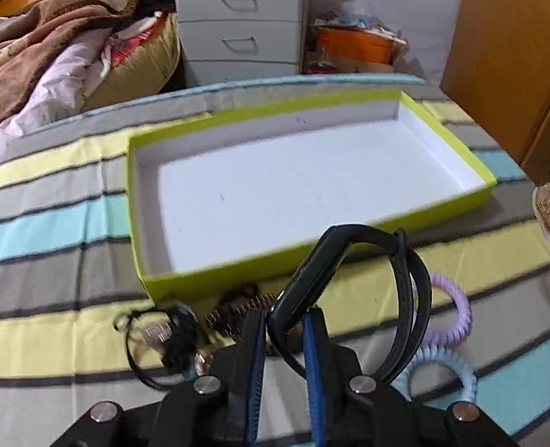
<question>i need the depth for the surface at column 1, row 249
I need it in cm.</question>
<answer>22.0</answer>
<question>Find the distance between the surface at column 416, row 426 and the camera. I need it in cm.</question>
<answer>6.1</answer>
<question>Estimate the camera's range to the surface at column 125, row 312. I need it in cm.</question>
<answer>19.3</answer>
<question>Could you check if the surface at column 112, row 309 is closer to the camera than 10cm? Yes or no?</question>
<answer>No</answer>
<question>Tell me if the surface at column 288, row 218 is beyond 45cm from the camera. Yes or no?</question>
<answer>No</answer>
